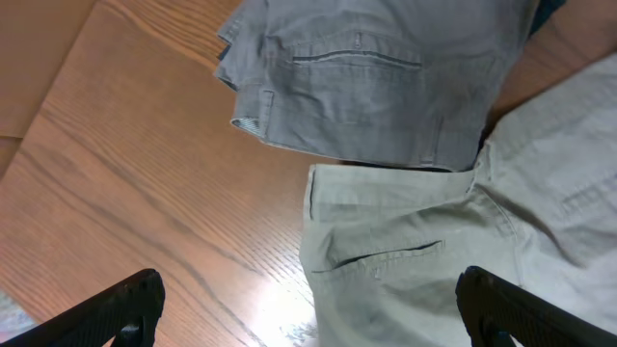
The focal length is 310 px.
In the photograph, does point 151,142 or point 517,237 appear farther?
point 151,142

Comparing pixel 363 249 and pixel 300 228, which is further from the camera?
pixel 300 228

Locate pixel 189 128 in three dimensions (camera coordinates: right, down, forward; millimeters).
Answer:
(-163, -60, 417)

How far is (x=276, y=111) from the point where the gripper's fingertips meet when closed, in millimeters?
220

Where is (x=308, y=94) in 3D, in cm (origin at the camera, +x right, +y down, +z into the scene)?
(-0.2, -7.6, 30.2)

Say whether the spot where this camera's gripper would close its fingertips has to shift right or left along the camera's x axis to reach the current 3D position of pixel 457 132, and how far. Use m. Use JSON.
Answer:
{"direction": "right", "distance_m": 0.126}

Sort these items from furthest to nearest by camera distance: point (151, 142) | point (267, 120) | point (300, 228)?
1. point (151, 142)
2. point (300, 228)
3. point (267, 120)

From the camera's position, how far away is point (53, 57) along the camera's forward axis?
0.462 metres

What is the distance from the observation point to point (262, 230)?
15.34 inches

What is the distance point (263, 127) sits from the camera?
0.973 feet

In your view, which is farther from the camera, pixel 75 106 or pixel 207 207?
pixel 75 106

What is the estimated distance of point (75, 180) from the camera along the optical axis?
45.2 centimetres

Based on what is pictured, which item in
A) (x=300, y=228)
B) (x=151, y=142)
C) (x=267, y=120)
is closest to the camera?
(x=267, y=120)

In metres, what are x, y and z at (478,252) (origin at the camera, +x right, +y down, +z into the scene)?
(0.174, 0.081, 0.323)

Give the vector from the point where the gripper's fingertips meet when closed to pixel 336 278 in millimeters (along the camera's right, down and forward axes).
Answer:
(29, 81, 249)

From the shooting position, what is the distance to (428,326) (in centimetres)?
32.7

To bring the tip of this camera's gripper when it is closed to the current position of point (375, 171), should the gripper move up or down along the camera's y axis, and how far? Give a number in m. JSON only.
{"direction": "up", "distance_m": 0.036}

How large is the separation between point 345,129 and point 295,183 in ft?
0.381

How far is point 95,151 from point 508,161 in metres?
0.531

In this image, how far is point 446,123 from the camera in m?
0.271

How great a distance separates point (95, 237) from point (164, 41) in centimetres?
29.2

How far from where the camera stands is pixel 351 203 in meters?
0.324

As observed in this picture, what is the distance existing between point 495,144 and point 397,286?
0.183 m

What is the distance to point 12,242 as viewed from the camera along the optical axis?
47.1cm

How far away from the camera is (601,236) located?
30.8cm

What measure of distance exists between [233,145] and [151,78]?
0.158 meters

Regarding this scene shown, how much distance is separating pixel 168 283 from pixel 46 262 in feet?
0.673
